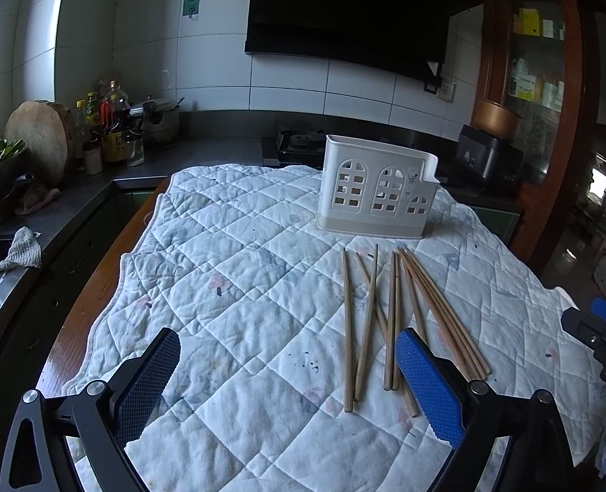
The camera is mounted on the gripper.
depth from camera for pixel 285,247
In cm, please.
37.6
How far is the chopsticks at 397,318 from where the picture was taken, in cm?
27.5
The chopsticks at 397,318 and pixel 208,249: distance, in cm?
25.7
Pixel 438,213 and pixel 439,160: which one is nearer to the camera?
pixel 438,213
Let me know the depth of pixel 208,249. In cm, please.
35.5
What's the range from the camera to pixel 228,469, in cm?
13.9
From where the camera sits, does pixel 449,279 lie nearer than pixel 183,468?
No.
